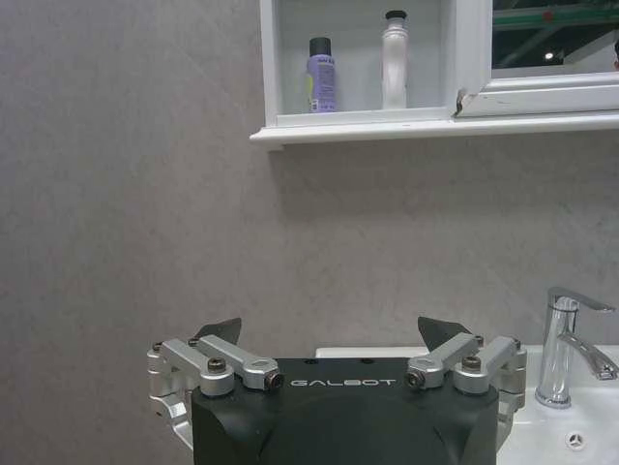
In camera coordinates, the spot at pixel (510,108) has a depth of 51.2 centimetres.
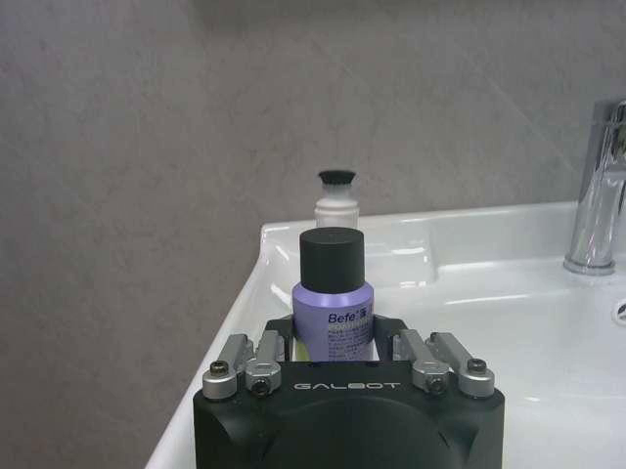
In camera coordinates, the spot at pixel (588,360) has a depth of 39.8 centimetres.
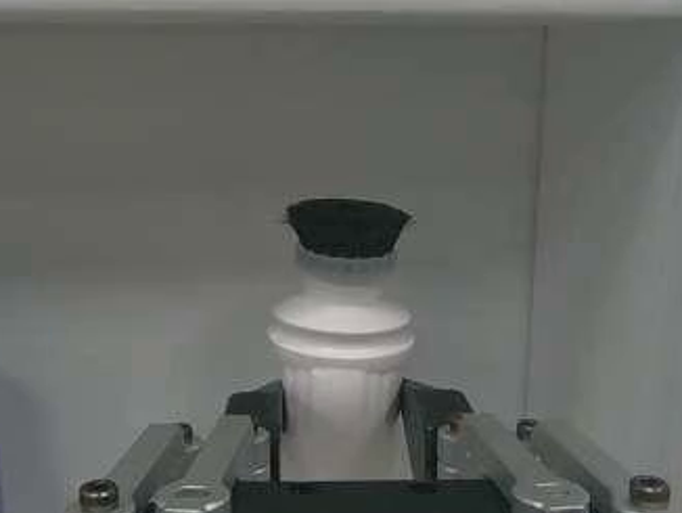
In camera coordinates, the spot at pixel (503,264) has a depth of 28.1 centimetres.
